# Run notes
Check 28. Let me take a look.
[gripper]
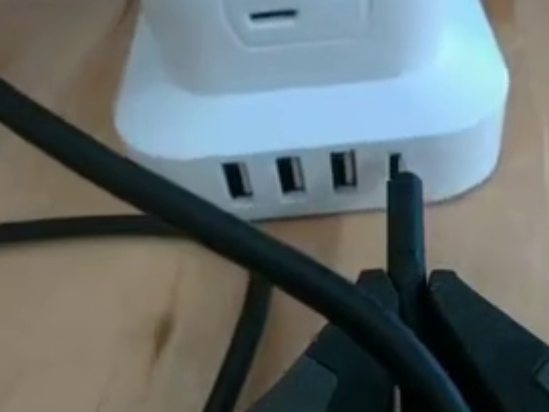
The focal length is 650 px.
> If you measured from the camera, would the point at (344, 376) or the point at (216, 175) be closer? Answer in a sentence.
Comparing how far the point at (344, 376) and the point at (216, 175) are from the camera, the nearer is the point at (344, 376).
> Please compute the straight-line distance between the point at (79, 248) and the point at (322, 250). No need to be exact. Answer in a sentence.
The 3D distance between the point at (79, 248) and the point at (322, 250) comes to 5 cm.
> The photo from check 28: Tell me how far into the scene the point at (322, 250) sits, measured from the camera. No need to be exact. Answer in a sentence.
Relative to the camera, the point at (322, 250) sits at a depth of 14 cm.
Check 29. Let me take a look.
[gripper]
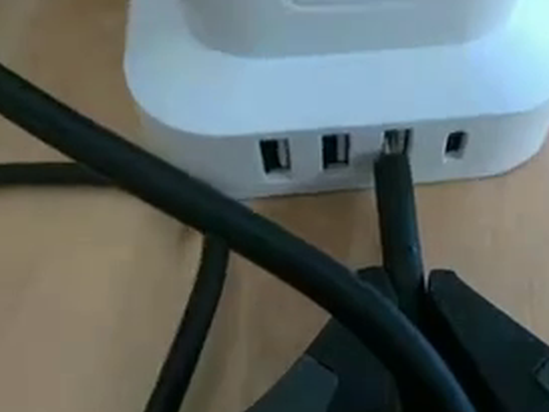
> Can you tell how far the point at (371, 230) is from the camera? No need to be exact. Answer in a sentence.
The estimated depth of the point at (371, 230) from the camera is 12 cm.
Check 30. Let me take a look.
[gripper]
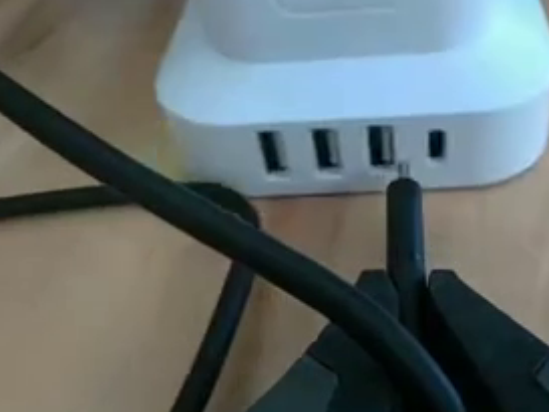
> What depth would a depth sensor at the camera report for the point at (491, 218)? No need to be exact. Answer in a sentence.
The point at (491, 218) lies at roughly 13 cm from the camera.
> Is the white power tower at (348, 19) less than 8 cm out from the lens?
no
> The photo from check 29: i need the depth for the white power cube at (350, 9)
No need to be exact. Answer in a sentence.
The camera sees the white power cube at (350, 9) at a depth of 10 cm.
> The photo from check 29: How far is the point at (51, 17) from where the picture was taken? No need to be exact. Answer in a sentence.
The point at (51, 17) appears at a camera distance of 16 cm.
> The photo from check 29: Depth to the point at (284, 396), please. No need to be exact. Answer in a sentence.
The camera is separated from the point at (284, 396) by 6 cm.
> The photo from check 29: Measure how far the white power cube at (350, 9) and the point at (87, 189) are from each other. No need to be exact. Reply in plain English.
Straight-line distance, the white power cube at (350, 9) to the point at (87, 189): 6 cm.
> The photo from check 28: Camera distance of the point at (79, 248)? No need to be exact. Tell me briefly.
The scene depth at the point at (79, 248) is 15 cm.
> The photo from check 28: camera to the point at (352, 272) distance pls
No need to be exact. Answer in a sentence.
Seen from the camera, the point at (352, 272) lies at a depth of 13 cm.
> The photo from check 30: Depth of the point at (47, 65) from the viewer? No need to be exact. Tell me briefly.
The point at (47, 65) is at a depth of 20 cm.
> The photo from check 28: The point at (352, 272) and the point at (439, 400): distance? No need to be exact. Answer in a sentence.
The direct distance between the point at (352, 272) and the point at (439, 400) works out to 6 cm.
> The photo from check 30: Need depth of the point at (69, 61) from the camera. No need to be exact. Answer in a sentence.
Measured from the camera, the point at (69, 61) is 20 cm away.
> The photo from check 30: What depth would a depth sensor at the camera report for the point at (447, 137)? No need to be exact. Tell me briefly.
The point at (447, 137) is at a depth of 12 cm.
